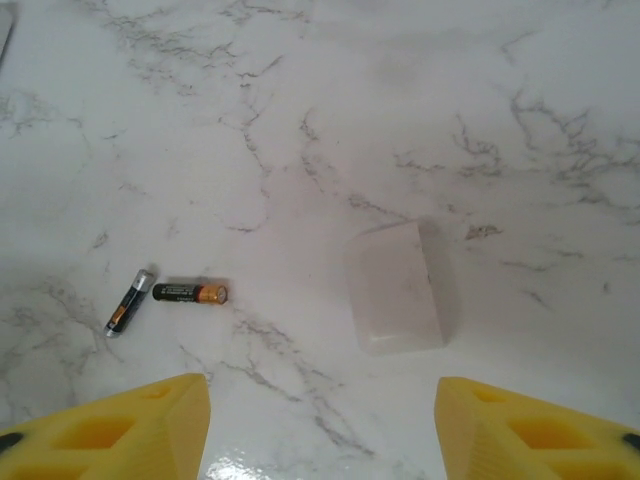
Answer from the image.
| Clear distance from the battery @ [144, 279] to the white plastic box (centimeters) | 11.4 |
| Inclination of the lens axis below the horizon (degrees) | 66 |
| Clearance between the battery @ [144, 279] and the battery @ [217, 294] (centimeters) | 1.0 |
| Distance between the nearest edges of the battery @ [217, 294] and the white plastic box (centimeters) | 6.5 |
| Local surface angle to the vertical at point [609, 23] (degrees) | 90 |
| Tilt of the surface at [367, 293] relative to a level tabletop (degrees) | 0 |
